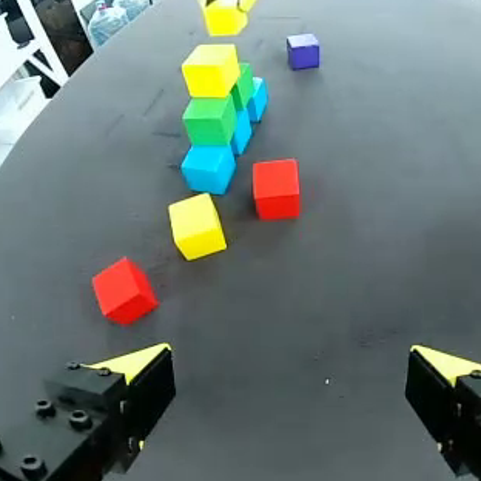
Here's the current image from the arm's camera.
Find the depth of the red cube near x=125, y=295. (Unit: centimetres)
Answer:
18.7 centimetres, roughly.
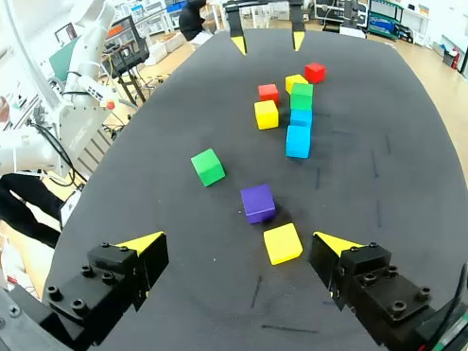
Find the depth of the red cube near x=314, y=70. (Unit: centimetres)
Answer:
34.1 centimetres, roughly.
